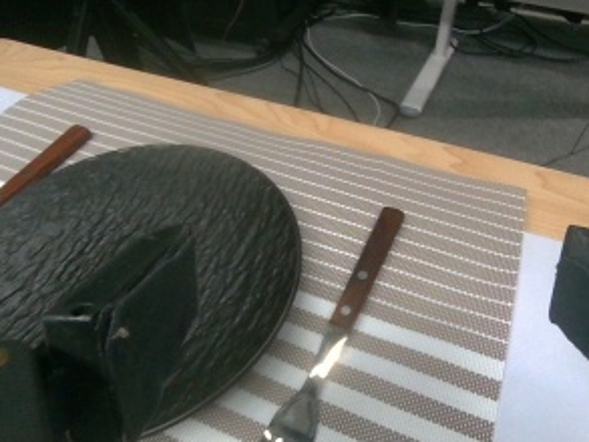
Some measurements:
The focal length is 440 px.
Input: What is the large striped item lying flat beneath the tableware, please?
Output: A placemat
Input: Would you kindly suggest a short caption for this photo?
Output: A robot gripper over a table setting
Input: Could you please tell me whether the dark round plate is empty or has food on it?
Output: Empty of food
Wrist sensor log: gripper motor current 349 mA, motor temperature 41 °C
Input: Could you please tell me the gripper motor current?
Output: 349 mA
Input: What's the distance from my viewpoint to pixel <232, 169>, in mm? No need to be exact. Answer in JSON.
Output: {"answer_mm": 315}
Input: Report the depth value at pixel <200, 314>. [mm] No need to be exact. Answer in JSON.
Output: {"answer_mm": 256}
